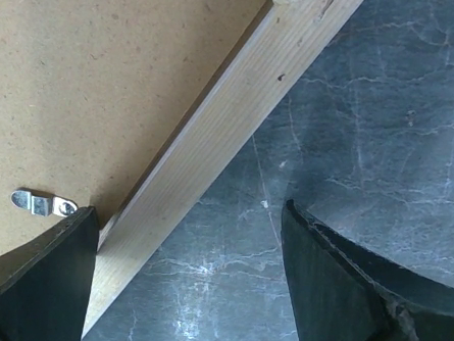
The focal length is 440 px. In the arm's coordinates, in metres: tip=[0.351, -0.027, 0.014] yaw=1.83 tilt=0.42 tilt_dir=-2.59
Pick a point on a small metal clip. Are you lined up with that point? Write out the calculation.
Small metal clip: pixel (44, 204)
Where the gripper would land: (192, 202)
Offset right in the image ≈ -0.049 m
Offset up in the image ≈ 0.003 m
Image right, in the arm's axes = (cos(yaw), sin(yaw)) = (cos(1.83), sin(1.83)) = (-0.256, 0.967)
Image up, in the arm's axes = (-sin(yaw), cos(yaw)) = (-0.967, -0.256)
Move = offset right × image right + offset up × image up = -0.049 × (-0.256, 0.967) + 0.003 × (-0.967, -0.256) = (0.010, -0.048) m
Goal = tip + move = (0.351, -0.027) + (0.010, -0.048) = (0.361, -0.075) m
Distance to move = √(0.010² + (-0.048)²) = 0.049 m
Lined up (within 0.02 m)? 0.049 ≥ 0.02, so no
